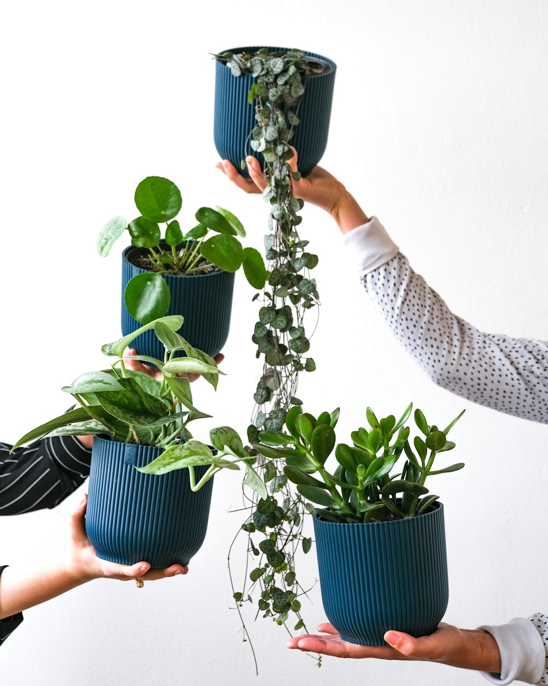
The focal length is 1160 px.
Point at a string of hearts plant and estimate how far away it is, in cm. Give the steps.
Location: (277, 328)
Edge pixels: (277, 52), (277, 620)
Span in pixels = 620 - 52 = 568 px
True span ≈ 68.7 cm
Depth = focal length × true span / span in pixels = 1160 × 68.7 / 568 = 140.3 cm
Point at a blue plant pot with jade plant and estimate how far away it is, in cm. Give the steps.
Location: (383, 576)
Edge pixels: (322, 591), (445, 560)
Span in pixels = √((445 - 322)² + (591 - 560)²) = 127 px
True span ≈ 13.2 cm
Depth = focal length × true span / span in pixels = 1160 × 13.2 / 127 = 120.6 cm
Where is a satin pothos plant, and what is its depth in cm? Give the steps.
Location: (153, 408)
Edge pixels: (77, 377), (254, 455)
Span in pixels = √((254 - 77)² + (455 - 377)²) = 193 px
True span ≈ 20.0 cm
Depth = focal length × true span / span in pixels = 1160 × 20.0 / 193 = 120.2 cm
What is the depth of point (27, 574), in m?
1.387
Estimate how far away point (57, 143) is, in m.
1.876
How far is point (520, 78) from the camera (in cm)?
185.6
